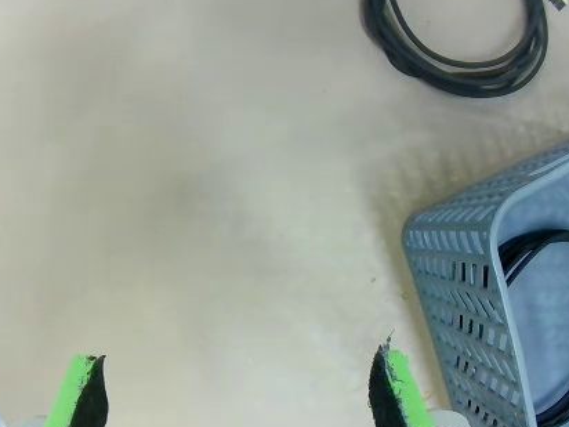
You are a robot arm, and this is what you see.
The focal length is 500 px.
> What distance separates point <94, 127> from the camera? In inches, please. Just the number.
11.8
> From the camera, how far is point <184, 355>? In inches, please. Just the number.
12.3
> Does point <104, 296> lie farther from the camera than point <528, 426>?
Yes
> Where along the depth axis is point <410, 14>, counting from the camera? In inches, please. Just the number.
13.3
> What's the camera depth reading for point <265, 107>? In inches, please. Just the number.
12.6
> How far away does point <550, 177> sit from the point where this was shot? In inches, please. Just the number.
8.8
